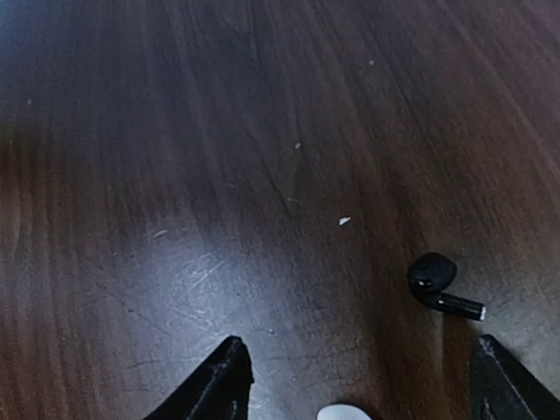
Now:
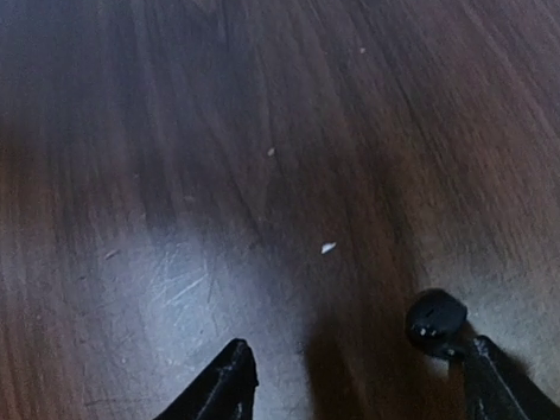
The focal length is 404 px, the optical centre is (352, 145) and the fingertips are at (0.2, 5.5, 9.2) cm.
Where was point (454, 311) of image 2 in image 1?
[446, 268]
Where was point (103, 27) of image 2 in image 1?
[147, 47]
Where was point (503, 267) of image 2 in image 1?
[487, 234]
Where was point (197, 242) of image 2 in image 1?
[236, 220]
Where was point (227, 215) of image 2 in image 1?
[261, 197]
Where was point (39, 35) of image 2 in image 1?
[85, 52]
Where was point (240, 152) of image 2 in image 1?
[271, 146]
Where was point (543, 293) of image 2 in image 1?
[523, 256]
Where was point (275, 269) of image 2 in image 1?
[301, 240]
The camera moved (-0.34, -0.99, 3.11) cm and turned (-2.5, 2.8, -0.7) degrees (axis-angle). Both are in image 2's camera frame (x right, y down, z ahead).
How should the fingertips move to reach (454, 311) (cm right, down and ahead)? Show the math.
Match in image 1: (446, 268)
Lens distortion: too large to triangulate
Depth ≈ 10.3 cm
Right of the camera ≈ 2.8 cm
Down from the camera ≈ 4.6 cm
Offset = (right, down, depth) - fingertips = (2.8, 4.6, 10.3) - (0.2, 5.5, 9.2) = (2.6, -0.9, 1.1) cm
Would the fingertips close on that exact spot? maybe
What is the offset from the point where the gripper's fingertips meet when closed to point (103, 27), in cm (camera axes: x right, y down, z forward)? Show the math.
Match in image 1: (147, 47)
Lens distortion: too large to triangulate
Depth ≈ 17.6 cm
Right of the camera ≈ -12.9 cm
Down from the camera ≈ -6.1 cm
Offset = (right, down, depth) - fingertips = (-12.9, -6.1, 17.6) - (0.2, 5.5, 9.2) = (-13.1, -11.6, 8.4) cm
Would the fingertips close on that exact spot? no
